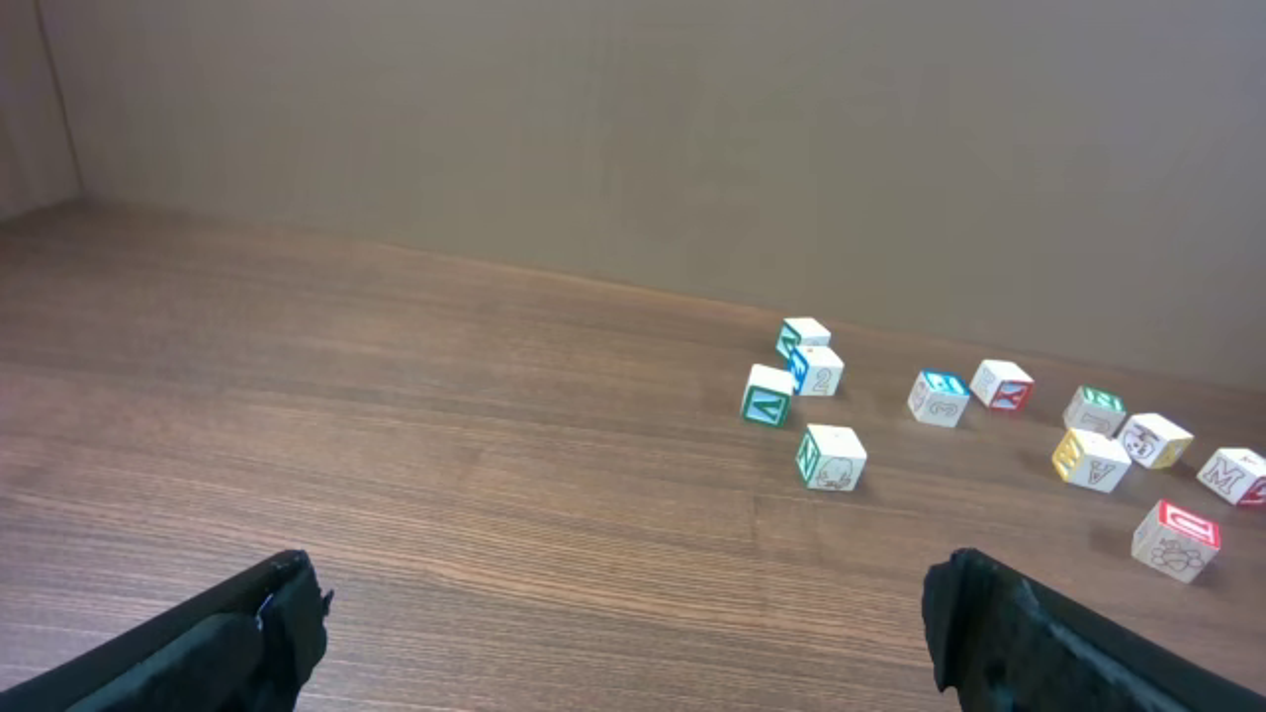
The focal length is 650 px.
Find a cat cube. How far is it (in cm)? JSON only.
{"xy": [833, 453], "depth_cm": 38.3}
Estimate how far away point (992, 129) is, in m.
0.539
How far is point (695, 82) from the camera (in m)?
0.536
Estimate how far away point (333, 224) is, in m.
0.616
